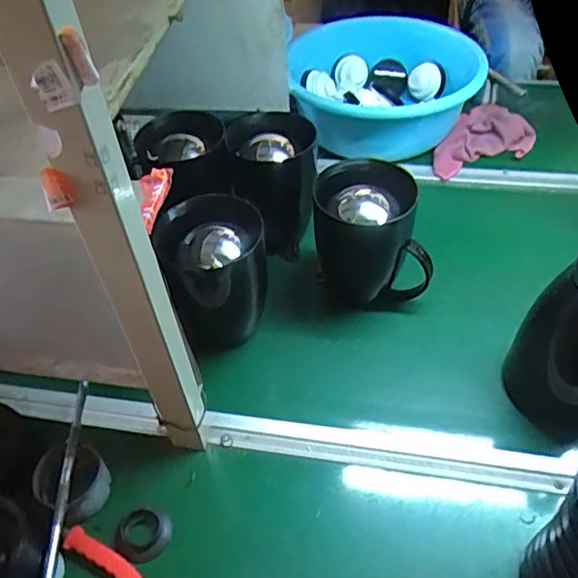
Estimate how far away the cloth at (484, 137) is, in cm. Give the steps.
Opposite edges: (432, 162), (535, 132)
Physical size ≈ 16.8 cm
Size in the image = sqrt((535 - 432)^2 + (162 - 132)^2) = 107 px
Focal length ≈ 570 px
Depth = focal length * physical size / size in the image = 570 * 16.8 / 107 = 89.5 cm
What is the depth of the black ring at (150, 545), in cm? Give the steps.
Opposite edges: (114, 535), (172, 535)
Physical size ≈ 6.3 cm
Size in the image = 172 - 114 = 58 px
Depth = focal length * physical size / size in the image = 570 * 6.3 / 58 = 61.9 cm
